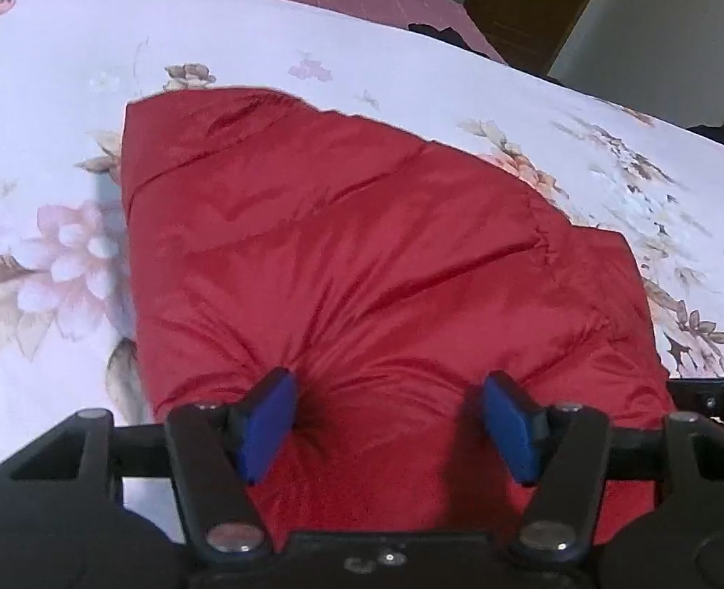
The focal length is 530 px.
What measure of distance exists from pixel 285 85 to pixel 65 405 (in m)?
0.28

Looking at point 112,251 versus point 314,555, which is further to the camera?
point 112,251

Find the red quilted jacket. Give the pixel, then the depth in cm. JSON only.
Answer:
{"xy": [378, 259], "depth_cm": 16.0}

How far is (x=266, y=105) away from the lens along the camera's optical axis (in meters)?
0.20

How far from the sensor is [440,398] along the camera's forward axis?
14.2 centimetres

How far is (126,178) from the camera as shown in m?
0.20

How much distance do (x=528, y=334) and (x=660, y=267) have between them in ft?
1.05

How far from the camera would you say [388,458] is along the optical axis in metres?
0.14

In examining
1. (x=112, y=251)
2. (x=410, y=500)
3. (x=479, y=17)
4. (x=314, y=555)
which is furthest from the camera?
(x=479, y=17)

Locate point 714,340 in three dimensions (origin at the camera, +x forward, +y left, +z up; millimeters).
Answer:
(357, -279, -41)

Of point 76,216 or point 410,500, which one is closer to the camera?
point 410,500

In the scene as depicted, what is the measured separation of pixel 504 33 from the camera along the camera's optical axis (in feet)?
9.87

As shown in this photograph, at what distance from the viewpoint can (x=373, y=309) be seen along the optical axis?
156 mm

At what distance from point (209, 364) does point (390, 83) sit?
1.155 feet

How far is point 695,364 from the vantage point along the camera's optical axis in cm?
32.8

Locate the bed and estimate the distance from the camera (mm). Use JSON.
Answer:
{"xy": [14, 97], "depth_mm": 243}

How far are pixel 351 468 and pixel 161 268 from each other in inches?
3.19

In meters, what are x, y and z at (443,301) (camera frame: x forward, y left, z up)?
(0.156, -0.024, -0.002)

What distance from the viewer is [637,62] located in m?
2.71
